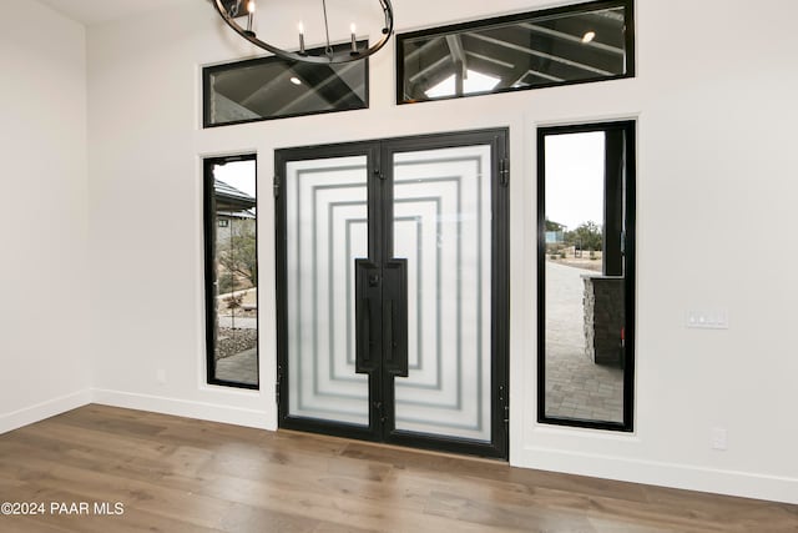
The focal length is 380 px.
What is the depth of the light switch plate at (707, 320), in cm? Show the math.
Edges: (686, 319), (728, 319)
True size ≈ 26.8 cm
Apparent size = 728 − 686 = 42 px
Depth = focal length × true size / apparent size = 380 × 26.8 / 42 = 242.5 cm
